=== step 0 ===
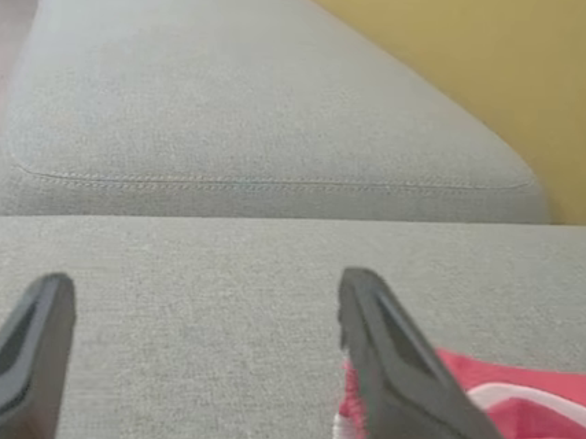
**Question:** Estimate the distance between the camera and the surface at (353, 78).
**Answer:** about 819 millimetres

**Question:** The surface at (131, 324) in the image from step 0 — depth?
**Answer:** about 318 millimetres

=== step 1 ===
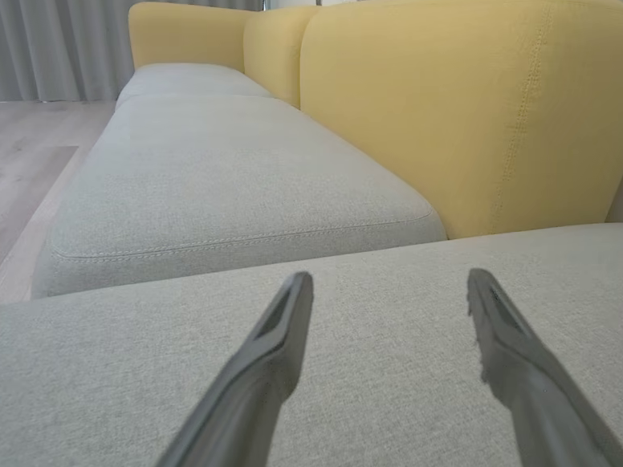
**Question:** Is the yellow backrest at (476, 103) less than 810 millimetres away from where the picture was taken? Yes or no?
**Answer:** yes

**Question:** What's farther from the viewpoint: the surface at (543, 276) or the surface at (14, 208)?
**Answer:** the surface at (14, 208)

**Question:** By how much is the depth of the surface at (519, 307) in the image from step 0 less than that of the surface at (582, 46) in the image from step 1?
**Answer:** 101 millimetres

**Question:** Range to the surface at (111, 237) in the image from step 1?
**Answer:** about 505 millimetres

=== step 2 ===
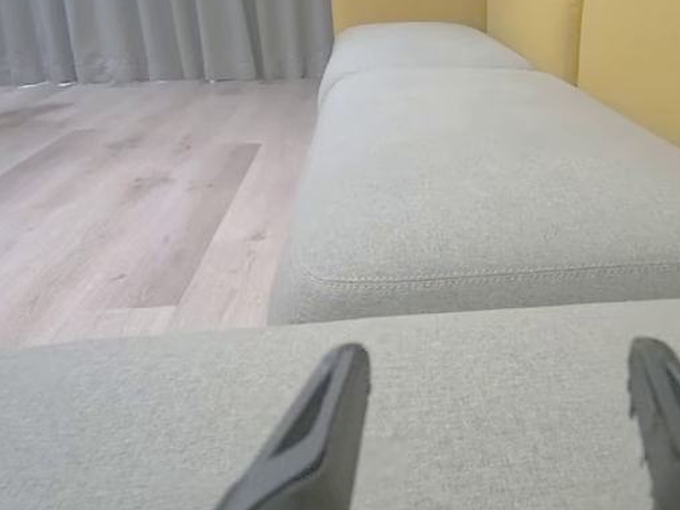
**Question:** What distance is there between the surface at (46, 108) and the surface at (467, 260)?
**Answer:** about 3040 millimetres

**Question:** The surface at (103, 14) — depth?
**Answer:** about 3720 millimetres

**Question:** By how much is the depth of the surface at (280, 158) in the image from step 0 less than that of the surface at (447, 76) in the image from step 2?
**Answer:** 745 millimetres

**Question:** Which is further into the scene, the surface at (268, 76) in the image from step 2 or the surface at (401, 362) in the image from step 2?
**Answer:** the surface at (268, 76) in the image from step 2

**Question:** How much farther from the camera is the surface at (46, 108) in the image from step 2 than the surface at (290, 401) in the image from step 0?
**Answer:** 2960 millimetres

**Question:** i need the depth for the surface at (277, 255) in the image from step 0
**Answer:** about 408 millimetres

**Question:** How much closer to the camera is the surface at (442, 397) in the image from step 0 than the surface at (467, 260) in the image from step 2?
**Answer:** 518 millimetres

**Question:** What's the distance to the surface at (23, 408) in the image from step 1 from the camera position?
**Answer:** about 235 millimetres

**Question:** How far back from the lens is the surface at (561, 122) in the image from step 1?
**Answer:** about 522 millimetres

